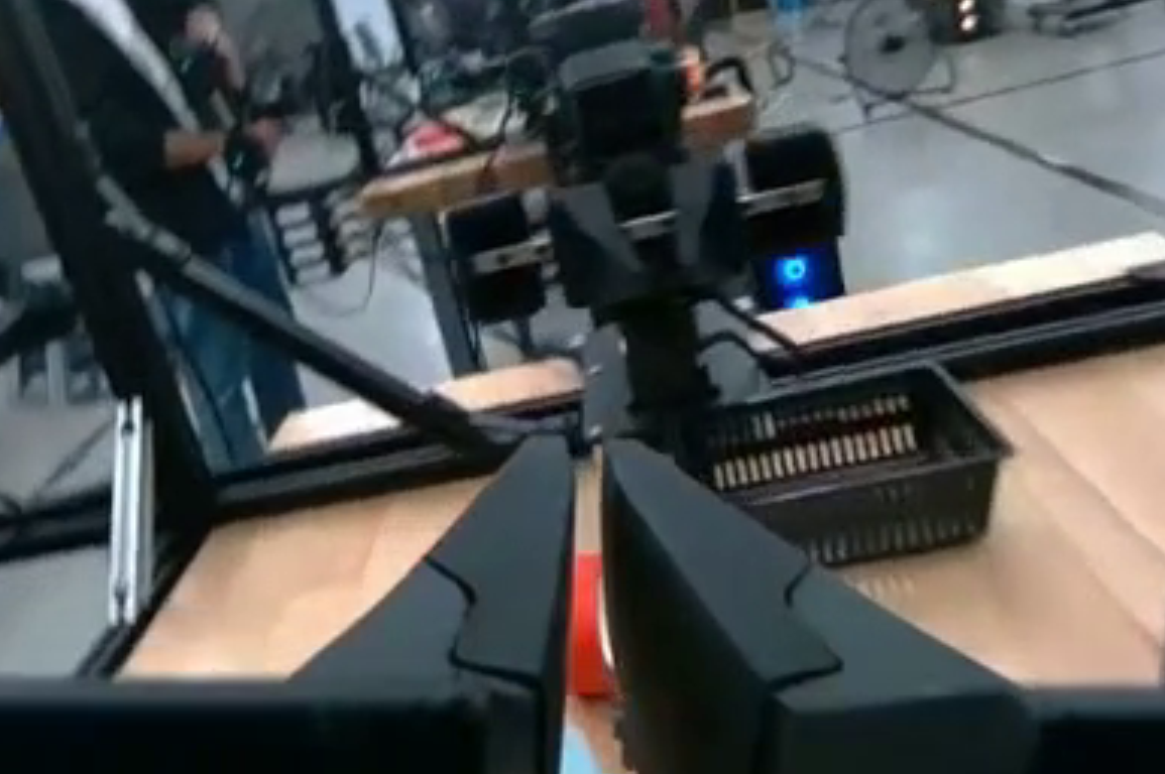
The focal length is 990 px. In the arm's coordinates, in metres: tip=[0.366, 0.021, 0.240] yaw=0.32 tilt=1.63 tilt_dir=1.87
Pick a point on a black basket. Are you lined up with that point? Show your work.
Black basket: at (863, 503)
Where the gripper would land if lowered straight down: below the image
Gap right in the image ≈ 0.113 m
Gap up in the image ≈ 0.327 m
Image right, in the arm's axes = (cos(yaw), sin(yaw)) = (cos(0.32), sin(0.32)) = (0.949, 0.315)
Image up, in the arm's axes = (-sin(yaw), cos(yaw)) = (-0.315, 0.949)
Move = gap right × image right + gap up × image up = 0.113 × (0.949, 0.315) + 0.327 × (-0.315, 0.949) = (0.004, 0.346) m
Target = tip + move = (0.366, 0.021) + (0.004, 0.346) = (0.370, 0.367) m
Distance to move = √(0.004² + 0.346²) = 0.346 m
Lined up (within 0.02 m)? 0.346 ≥ 0.02, so no
